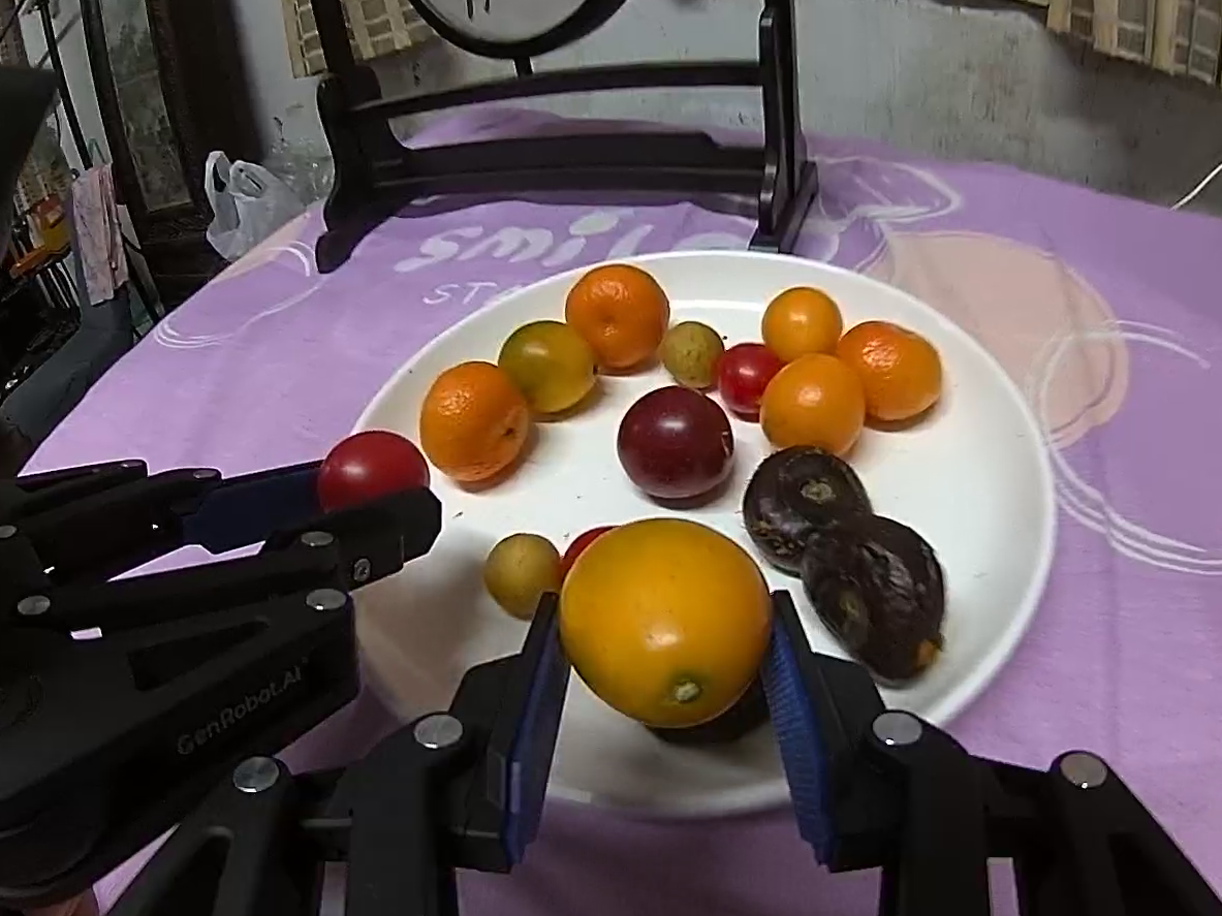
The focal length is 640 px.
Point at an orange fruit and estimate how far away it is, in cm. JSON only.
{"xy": [474, 415], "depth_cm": 22.0}
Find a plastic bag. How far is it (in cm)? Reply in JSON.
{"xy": [251, 201], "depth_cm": 90.3}
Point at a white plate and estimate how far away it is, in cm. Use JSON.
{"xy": [968, 476], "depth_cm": 21.4}
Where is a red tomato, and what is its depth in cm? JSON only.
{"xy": [371, 467], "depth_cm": 15.2}
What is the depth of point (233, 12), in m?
0.96
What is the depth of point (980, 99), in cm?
76.4
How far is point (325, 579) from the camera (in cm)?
10.1
